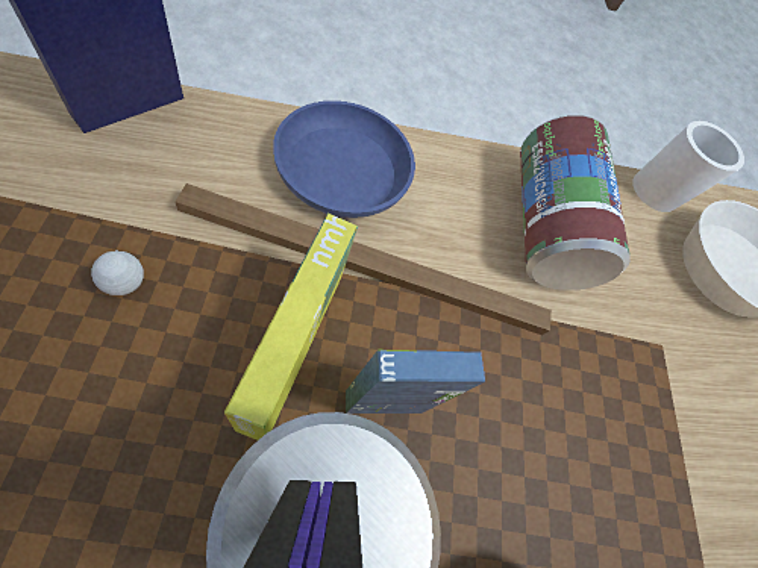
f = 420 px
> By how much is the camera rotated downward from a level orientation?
61°.
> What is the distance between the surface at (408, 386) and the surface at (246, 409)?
70 mm.
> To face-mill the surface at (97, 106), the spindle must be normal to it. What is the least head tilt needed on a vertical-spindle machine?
90°.
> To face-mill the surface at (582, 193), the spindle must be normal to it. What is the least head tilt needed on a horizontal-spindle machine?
68°.
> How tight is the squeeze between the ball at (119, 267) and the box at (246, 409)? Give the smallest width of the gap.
87 mm.
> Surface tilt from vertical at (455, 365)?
90°.
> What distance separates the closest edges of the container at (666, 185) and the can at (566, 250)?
64 mm.
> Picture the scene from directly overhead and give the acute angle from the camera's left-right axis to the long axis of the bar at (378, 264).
14°.
